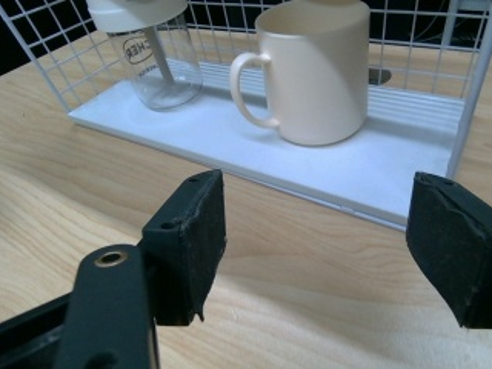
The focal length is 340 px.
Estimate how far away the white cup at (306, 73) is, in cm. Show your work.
Actual size ≈ 9.8 cm
Endpoints: (231, 73), (366, 73)
Apparent size = 366 − 231 = 135 px
Distance = focal length × actual size ÷ apparent size = 340 × 9.8 ÷ 135 = 24.7 cm
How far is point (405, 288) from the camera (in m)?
0.198
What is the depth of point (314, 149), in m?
0.273
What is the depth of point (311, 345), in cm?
18.2
